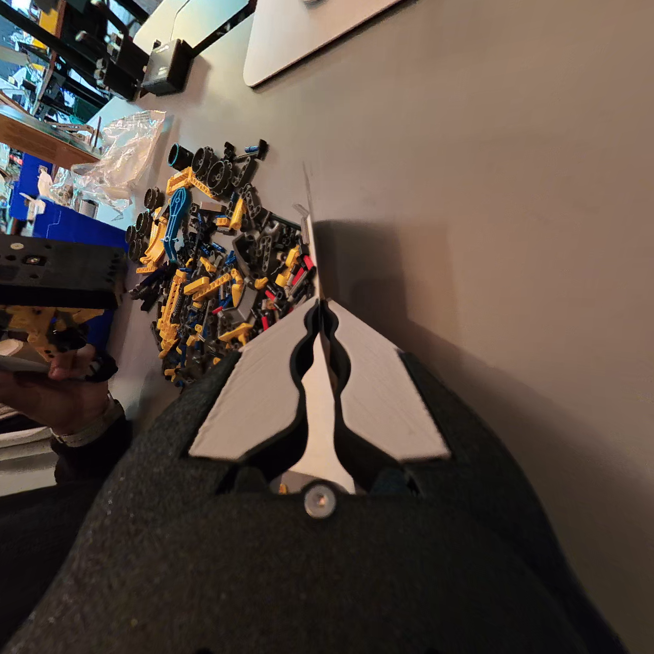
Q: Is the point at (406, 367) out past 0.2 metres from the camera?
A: no
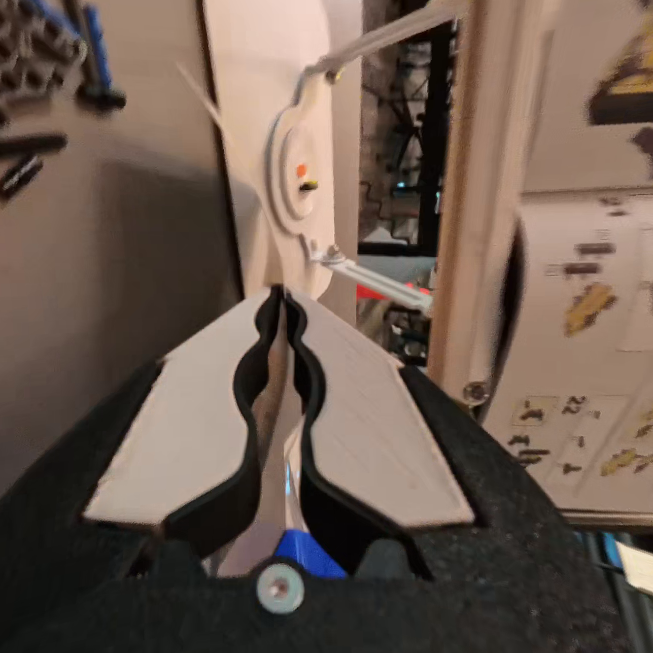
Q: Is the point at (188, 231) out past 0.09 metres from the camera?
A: yes
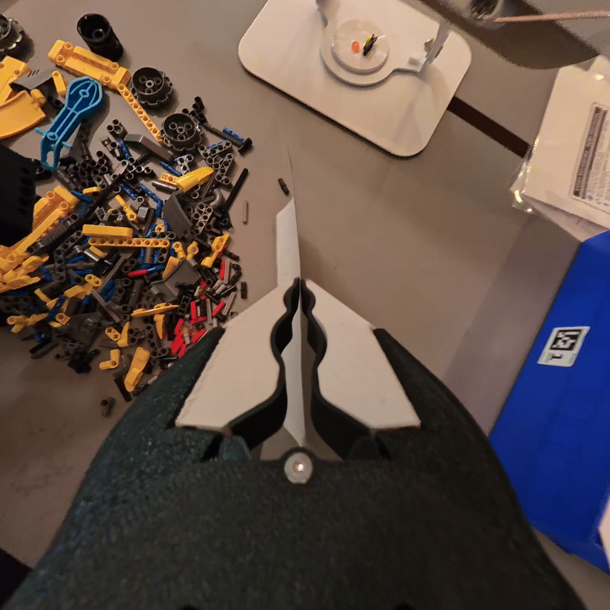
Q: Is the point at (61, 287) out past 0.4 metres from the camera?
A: no
